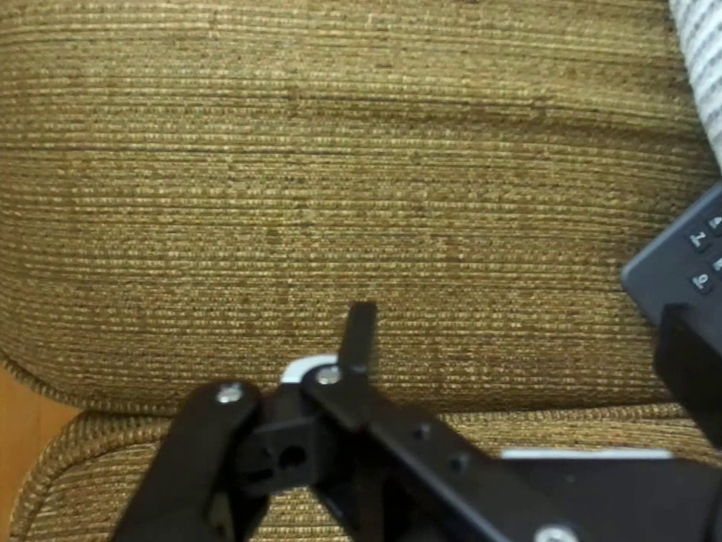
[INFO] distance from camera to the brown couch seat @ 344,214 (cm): 22
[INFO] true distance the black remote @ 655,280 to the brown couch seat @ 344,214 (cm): 12
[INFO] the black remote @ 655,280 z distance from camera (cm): 21
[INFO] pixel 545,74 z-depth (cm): 22
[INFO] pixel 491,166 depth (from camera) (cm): 22
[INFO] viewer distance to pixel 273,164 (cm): 22
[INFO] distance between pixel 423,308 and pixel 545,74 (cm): 10
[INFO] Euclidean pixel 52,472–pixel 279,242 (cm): 13
